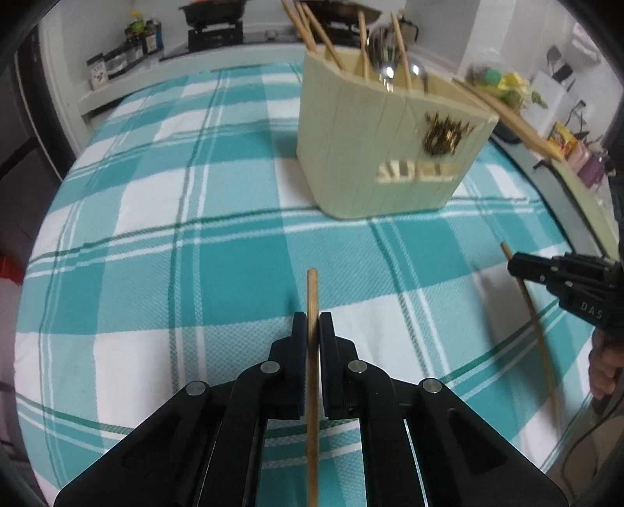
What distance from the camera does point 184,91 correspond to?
14.33 inches

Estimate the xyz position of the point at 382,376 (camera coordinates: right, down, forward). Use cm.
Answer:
(2.2, 3.7, 6.6)

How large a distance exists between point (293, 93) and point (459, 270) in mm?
387

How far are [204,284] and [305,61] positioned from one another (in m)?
0.20

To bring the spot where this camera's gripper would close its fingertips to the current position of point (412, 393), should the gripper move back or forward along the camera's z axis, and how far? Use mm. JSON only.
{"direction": "back", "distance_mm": 68}

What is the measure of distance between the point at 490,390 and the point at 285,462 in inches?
6.77

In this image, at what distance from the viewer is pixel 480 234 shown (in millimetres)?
228

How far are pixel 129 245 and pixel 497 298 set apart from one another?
361 millimetres

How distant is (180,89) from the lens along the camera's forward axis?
0.37m

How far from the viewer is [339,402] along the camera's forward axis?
60mm

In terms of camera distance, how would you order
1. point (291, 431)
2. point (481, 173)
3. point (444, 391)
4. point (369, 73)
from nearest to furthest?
1. point (444, 391)
2. point (291, 431)
3. point (369, 73)
4. point (481, 173)

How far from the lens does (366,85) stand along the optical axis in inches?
4.27

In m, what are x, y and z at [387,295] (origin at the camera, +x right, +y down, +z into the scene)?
(0.060, 0.028, 0.178)

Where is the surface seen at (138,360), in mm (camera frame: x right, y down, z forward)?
(-125, 74, 131)

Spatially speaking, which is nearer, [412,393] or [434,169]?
[412,393]

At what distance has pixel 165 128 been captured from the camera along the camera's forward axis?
281 millimetres

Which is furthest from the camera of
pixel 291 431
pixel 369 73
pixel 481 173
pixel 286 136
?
pixel 481 173

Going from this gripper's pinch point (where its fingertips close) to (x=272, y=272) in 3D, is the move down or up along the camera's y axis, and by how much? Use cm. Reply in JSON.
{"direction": "up", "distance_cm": 2.4}

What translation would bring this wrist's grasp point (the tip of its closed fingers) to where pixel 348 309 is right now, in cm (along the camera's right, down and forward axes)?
(2.8, 0.2, 4.0)

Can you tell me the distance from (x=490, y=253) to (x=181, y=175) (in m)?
0.35

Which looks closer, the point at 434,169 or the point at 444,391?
the point at 444,391

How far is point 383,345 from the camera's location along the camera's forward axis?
15.7 cm

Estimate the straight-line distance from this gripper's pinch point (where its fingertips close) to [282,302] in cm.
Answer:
4.3

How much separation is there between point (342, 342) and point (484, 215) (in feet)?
0.91

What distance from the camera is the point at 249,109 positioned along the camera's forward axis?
1.031 ft

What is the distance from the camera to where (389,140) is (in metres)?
0.14

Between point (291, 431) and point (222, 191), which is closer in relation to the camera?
point (291, 431)
